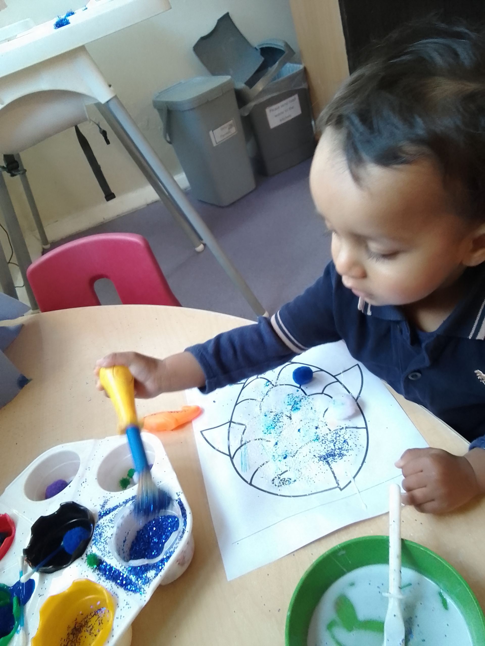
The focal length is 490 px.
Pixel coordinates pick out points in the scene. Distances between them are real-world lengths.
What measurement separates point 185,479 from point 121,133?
1.24 meters

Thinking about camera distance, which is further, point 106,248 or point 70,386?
point 106,248

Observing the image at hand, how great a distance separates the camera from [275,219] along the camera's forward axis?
1843mm

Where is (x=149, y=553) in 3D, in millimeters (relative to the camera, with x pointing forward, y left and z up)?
(411, 77, -191)

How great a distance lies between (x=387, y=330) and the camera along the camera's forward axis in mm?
542

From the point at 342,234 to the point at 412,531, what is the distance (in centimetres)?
24

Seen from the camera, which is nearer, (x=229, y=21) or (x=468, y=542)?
(x=468, y=542)

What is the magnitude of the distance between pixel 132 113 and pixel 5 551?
1883 mm

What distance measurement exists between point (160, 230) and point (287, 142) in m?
0.64

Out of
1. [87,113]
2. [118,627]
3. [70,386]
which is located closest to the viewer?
[118,627]

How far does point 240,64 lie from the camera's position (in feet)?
6.70

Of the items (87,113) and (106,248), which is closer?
(106,248)

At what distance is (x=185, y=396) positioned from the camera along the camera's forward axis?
0.58 metres

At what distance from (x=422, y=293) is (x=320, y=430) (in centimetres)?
17

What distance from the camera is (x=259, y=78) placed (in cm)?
206

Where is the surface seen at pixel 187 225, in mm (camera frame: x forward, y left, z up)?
(1789, 199, 351)

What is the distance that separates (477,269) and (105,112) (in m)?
1.42

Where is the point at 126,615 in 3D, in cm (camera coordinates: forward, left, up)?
(37, 9, -22)

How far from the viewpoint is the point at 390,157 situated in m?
0.35

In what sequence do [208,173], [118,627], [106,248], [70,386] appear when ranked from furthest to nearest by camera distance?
[208,173]
[106,248]
[70,386]
[118,627]

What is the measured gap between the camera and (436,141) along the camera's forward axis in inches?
13.3

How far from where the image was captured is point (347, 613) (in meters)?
0.36

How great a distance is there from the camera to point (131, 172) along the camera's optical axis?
83.3 inches
